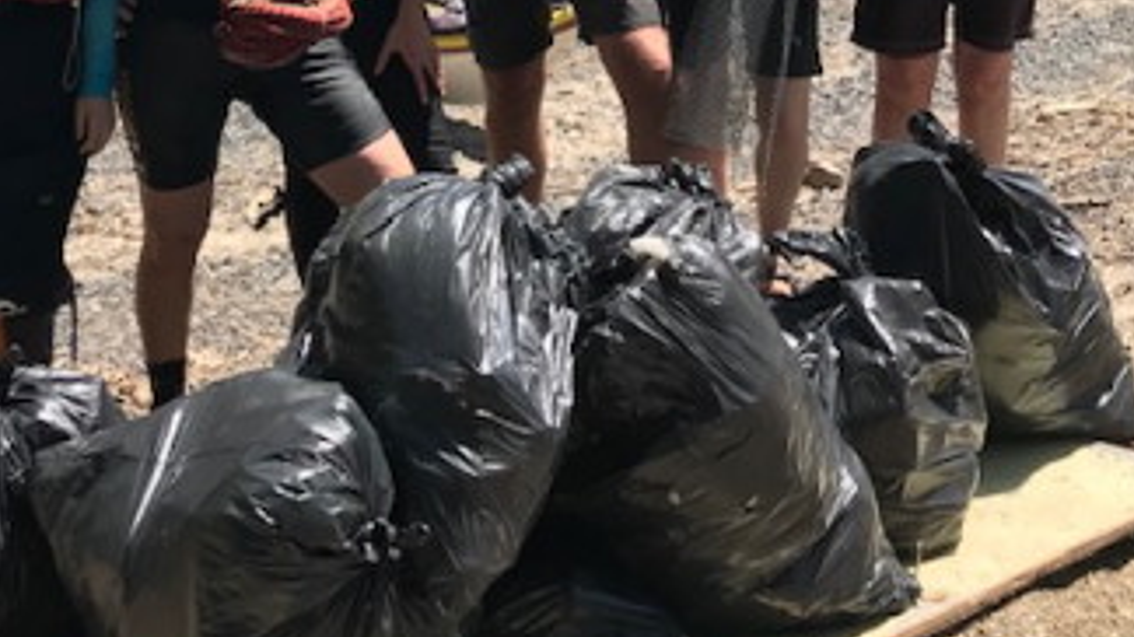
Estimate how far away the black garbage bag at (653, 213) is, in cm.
386.5
